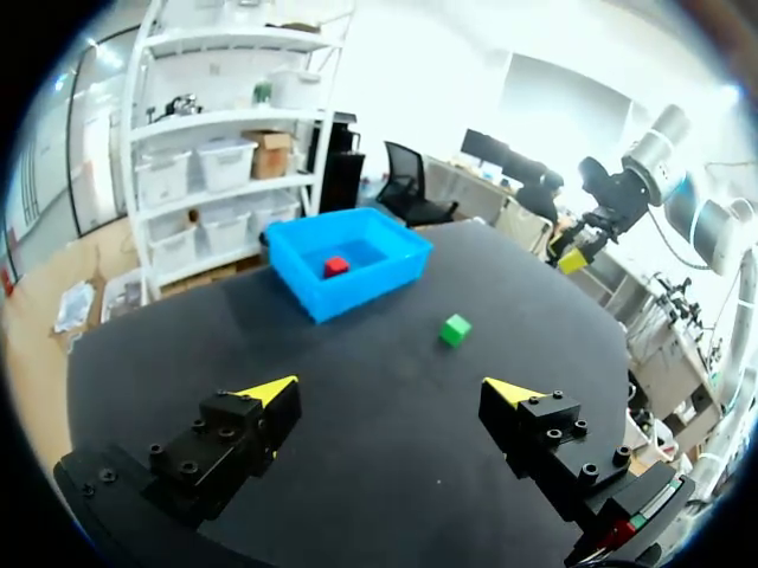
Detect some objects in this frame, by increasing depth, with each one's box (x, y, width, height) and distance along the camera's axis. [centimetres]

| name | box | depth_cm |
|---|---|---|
| green cube | [439, 314, 32, 34] | 33.9 |
| red cube | [325, 257, 24, 21] | 37.6 |
| blue plastic bin | [266, 208, 167, 115] | 49.2 |
| clear plastic storage box | [197, 138, 60, 54] | 89.6 |
| clear plastic storage box | [269, 70, 53, 39] | 90.5 |
| cardboard box | [243, 130, 50, 49] | 108.0 |
| white metal shelf | [155, 243, 106, 43] | 114.7 |
| cardboard box | [182, 272, 30, 18] | 118.4 |
| clear plastic storage box | [203, 213, 47, 41] | 119.4 |
| white metal shelf | [137, 174, 179, 47] | 127.4 |
| cardboard box | [208, 265, 29, 17] | 128.7 |
| black office chair | [377, 142, 81, 85] | 176.3 |
| black computer monitor | [461, 129, 47, 35] | 262.2 |

